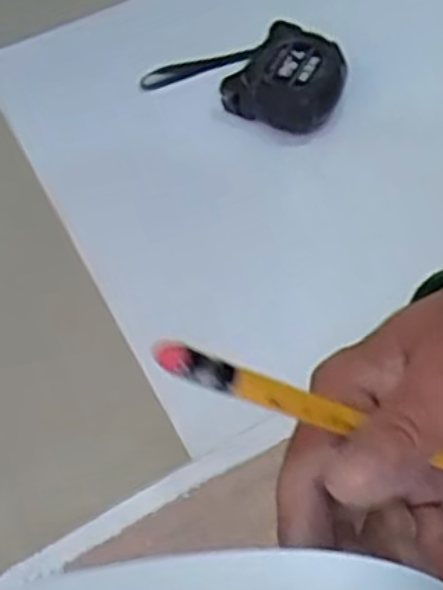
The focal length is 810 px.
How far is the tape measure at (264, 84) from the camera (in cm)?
67.2
